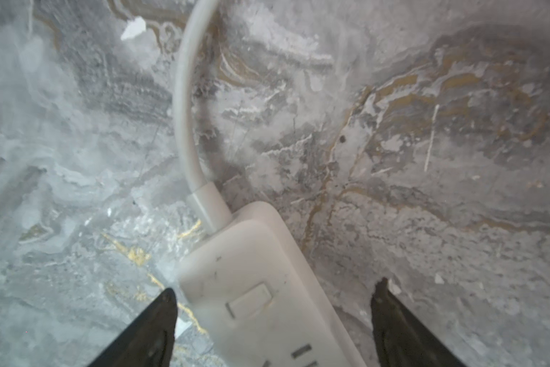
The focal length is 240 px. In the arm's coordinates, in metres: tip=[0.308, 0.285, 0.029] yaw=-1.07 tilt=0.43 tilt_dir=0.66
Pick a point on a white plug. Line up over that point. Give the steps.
White plug: pixel (262, 307)
Spot straight below the gripper: (278, 302)
Offset right in the picture ≈ -0.004 m
Offset up in the picture ≈ 0.005 m (measured parallel to the ground, though from here the point appears below the landing spot)
Picture right, in the arm's axes = (cos(yaw), sin(yaw)) = (cos(-1.07), sin(-1.07)) = (0.480, -0.877)
Picture up, in the arm's axes = (-sin(yaw), cos(yaw)) = (0.877, 0.480)
Move = offset right · picture right + offset up · picture up = -0.004 · (0.480, -0.877) + 0.005 · (0.877, 0.480) = (0.002, 0.006) m
Goal = tip + move = (0.308, 0.285) + (0.002, 0.006) = (0.310, 0.291) m
Length of the move = √(0.002² + 0.006²) = 0.006 m
Lined up to begin with (within 0.02 m)? 0.006 < 0.02, so yes
